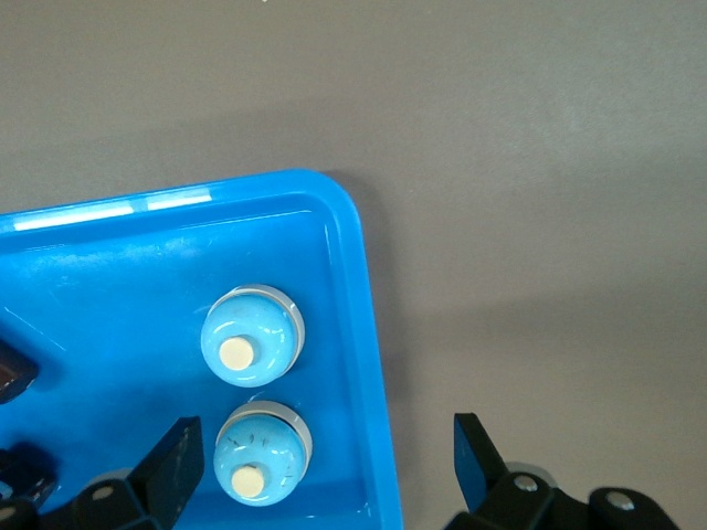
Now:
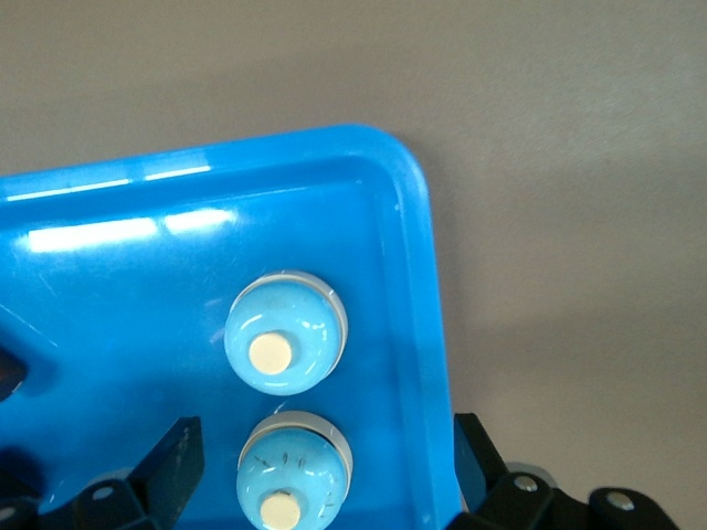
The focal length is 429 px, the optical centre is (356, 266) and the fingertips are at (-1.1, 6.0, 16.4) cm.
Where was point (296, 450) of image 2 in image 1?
[261, 432]
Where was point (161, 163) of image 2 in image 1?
[149, 200]
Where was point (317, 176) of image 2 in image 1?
[276, 208]
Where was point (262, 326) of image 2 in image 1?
[229, 331]
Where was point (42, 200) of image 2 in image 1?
[51, 229]
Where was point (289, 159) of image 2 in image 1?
[250, 197]
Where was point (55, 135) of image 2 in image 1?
[61, 172]
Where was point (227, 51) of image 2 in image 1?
[201, 104]
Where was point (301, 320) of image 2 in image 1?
[261, 326]
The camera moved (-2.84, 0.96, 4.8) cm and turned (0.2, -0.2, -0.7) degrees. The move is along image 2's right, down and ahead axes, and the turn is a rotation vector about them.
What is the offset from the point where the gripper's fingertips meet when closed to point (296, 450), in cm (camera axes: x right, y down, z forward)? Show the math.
Same point in image 1: (261, 432)
Lens distortion: small
With the camera's turn undone = (261, 432) rotated by (-0.2, 0.2, 0.7) degrees = (260, 432)
Shift in x = 260 - 296 = -36 px
Pixels from centre = 260 - 356 = -96 px
Depth = (focal length * move right - pixels from centre * move ahead) / shift = (429 * (-2.84) - (-96) * 4.8) / (-36) = (-1218.36 - (-460.8)) / (-36) = -757.56 / (-36) = 21.0 cm
Right of the camera = (x - centre x) * depth / focal length = (296 - 356) * 21.0 / 429 = -2.9 cm
Down from the camera = (y - centre y) * depth / focal length = (450 - 266) * 21.0 / 429 = 9.0 cm
From the fingertips = (right, down, depth) - fingertips = (-2.9, 9.0, 21.0) - (-1.1, 6.0, 16.4) = (-1.8, 3.0, 4.6) cm
Would the fingertips close on that exact spot? no
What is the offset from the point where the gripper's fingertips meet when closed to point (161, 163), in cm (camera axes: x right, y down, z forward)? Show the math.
Same point in image 1: (149, 200)
Lens distortion: small
With the camera's turn undone = (149, 200) rotated by (-0.2, 0.2, 0.7) degrees = (152, 199)
Shift in y = 199 - 163 = 36 px
Pixels from centre = 199 - 266 = -67 px
Depth = (focal length * move down - pixels from centre * move ahead) / shift = (429 * 0.96 - (-67) * 4.8) / 36 = (411.84 - (-321.6)) / 36 = 733.44 / 36 = 20.4 cm
Right of the camera = (x - centre x) * depth / focal length = (161 - 356) * 20.4 / 429 = -9.3 cm
Down from the camera = (y - centre y) * depth / focal length = (163 - 266) * 20.4 / 429 = -4.9 cm
From the fingertips = (right, down, depth) - fingertips = (-9.3, -4.9, 20.4) - (-1.1, 6.0, 16.4) = (-8.2, -10.9, 4.0) cm
Would the fingertips close on that exact spot? no
